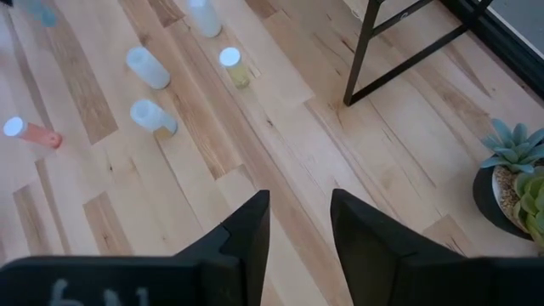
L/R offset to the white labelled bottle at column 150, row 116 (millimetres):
left 164
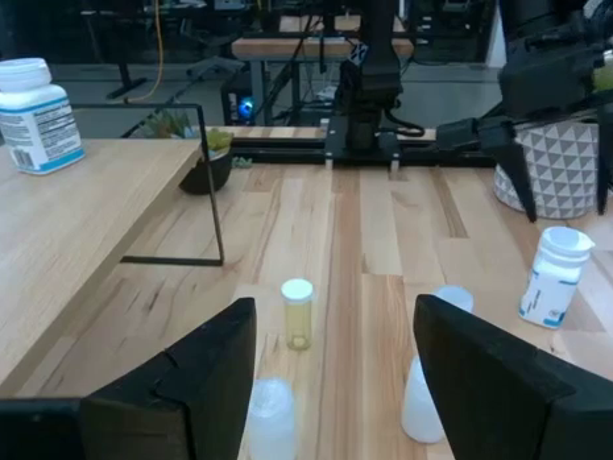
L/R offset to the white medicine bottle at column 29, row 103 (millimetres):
left 214
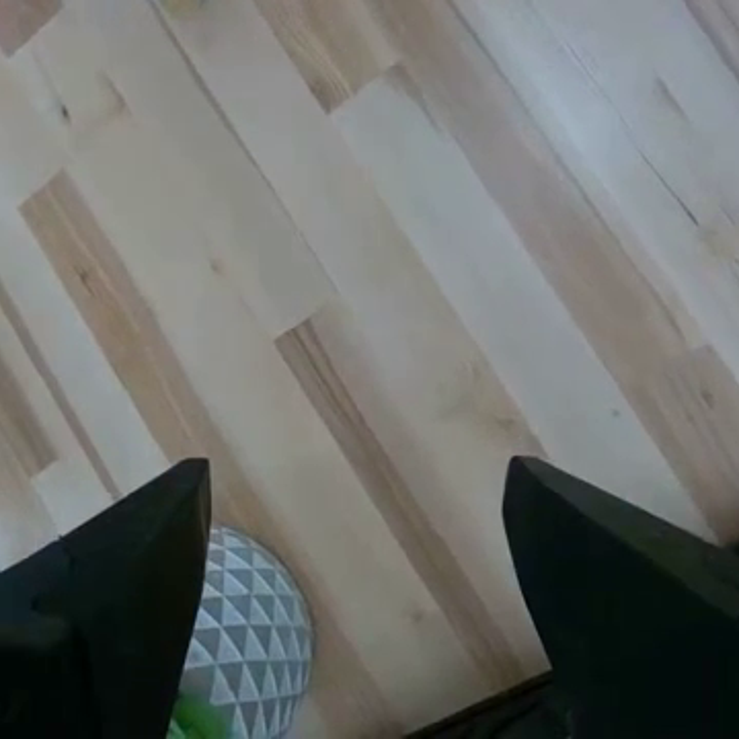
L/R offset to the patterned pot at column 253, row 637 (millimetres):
left 31
